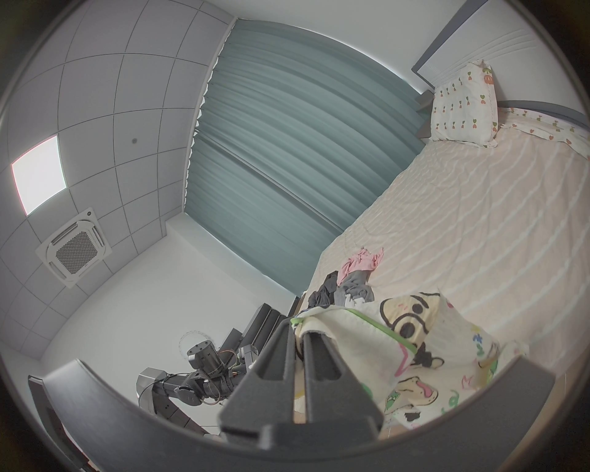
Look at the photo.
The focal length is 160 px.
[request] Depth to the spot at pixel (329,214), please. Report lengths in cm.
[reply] 188.4 cm
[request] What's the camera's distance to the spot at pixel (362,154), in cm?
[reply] 141.4 cm
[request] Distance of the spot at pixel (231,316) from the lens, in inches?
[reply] 96.2 in
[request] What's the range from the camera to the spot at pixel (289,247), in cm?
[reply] 238.0 cm
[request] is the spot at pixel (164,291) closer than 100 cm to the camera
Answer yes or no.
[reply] No
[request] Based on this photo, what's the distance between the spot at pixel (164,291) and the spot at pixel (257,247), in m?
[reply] 1.796 m
